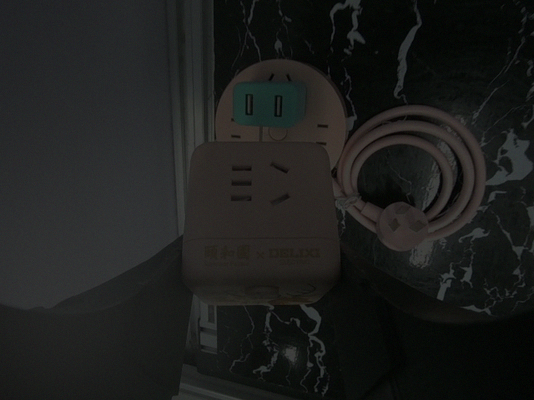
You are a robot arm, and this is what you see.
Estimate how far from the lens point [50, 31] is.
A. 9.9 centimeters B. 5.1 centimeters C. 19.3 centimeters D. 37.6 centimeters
C. 19.3 centimeters
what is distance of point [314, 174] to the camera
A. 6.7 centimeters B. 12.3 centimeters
B. 12.3 centimeters
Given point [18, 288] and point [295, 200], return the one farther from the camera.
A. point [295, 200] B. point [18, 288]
B. point [18, 288]
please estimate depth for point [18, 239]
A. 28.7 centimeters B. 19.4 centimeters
B. 19.4 centimeters
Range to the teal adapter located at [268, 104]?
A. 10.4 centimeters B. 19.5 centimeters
B. 19.5 centimeters
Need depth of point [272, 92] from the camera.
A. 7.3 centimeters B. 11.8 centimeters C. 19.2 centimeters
C. 19.2 centimeters
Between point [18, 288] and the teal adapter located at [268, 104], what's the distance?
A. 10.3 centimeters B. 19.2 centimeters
B. 19.2 centimeters
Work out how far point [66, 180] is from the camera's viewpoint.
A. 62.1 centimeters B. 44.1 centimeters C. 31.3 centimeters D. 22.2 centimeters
D. 22.2 centimeters
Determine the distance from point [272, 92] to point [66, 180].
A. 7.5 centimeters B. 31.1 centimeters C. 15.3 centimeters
C. 15.3 centimeters
